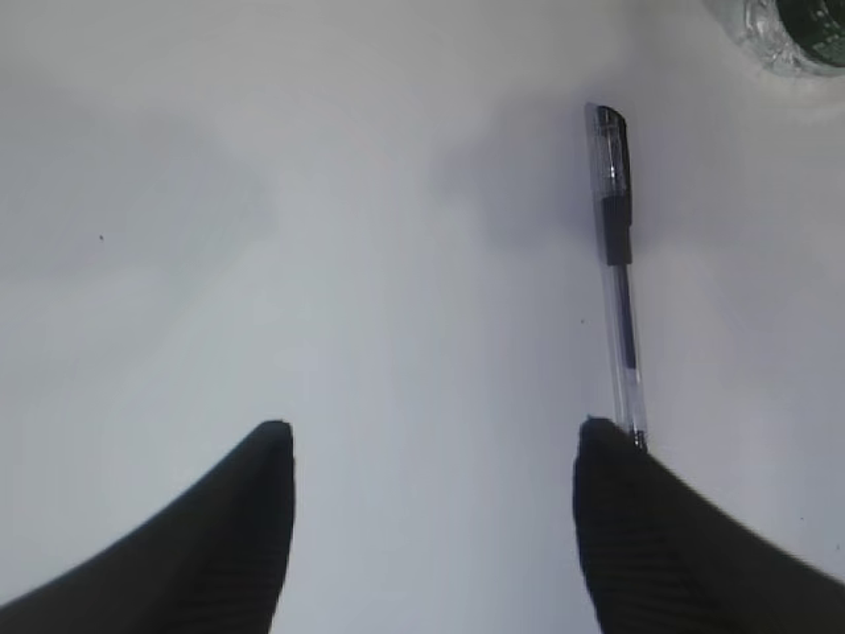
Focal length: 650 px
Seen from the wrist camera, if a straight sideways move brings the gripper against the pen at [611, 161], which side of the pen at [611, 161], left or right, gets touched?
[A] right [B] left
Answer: [B] left
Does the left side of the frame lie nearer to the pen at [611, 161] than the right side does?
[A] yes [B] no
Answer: [B] no
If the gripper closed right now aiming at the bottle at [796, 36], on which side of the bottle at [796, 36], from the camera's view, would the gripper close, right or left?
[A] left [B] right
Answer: [A] left
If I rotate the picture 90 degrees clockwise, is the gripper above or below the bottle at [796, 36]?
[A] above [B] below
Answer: [A] above
